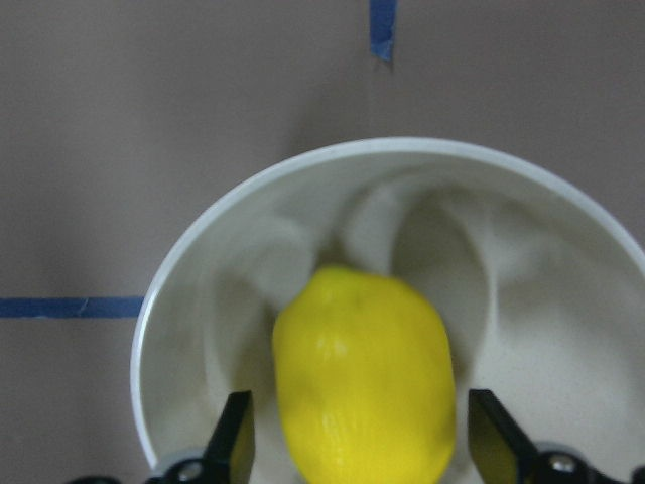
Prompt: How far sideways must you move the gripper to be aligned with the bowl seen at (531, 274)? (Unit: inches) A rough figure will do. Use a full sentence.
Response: The left/right gap between the gripper fingers and the bowl seen at (531, 274) measures 3 inches to the right.

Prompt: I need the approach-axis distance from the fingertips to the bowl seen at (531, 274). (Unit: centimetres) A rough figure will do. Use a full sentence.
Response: Counting only the direction the gripper points, the bowl seen at (531, 274) is ahead of the jaw tips by 2 centimetres.

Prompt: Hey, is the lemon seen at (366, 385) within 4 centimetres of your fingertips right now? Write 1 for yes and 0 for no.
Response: 1

